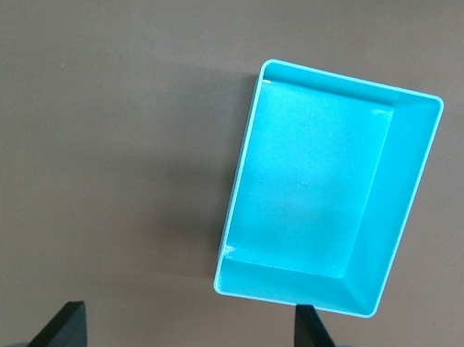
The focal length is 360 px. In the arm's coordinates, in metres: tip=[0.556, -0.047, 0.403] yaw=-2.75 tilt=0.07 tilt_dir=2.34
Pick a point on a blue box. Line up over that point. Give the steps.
Blue box: pixel (325, 192)
Going straight down, the gripper lands at: (200, 175)
Offset right in the image ≈ 0.199 m
Offset up in the image ≈ -0.030 m
Image right, in the arm's axes = (cos(yaw), sin(yaw)) = (cos(-2.75), sin(-2.75)) = (-0.924, -0.382)
Image up, in the arm's axes = (-sin(yaw), cos(yaw)) = (0.382, -0.924)
Move = offset right × image right + offset up × image up = 0.199 × (-0.924, -0.382) + (-0.030) × (0.382, -0.924) = (-0.195, -0.048) m
Goal = tip + move = (0.556, -0.047) + (-0.195, -0.048) = (0.361, -0.095) m
Distance to move = √((-0.195)² + (-0.048)²) = 0.201 m
Already lined up (within 0.02 m)? 0.201 ≥ 0.02, so no
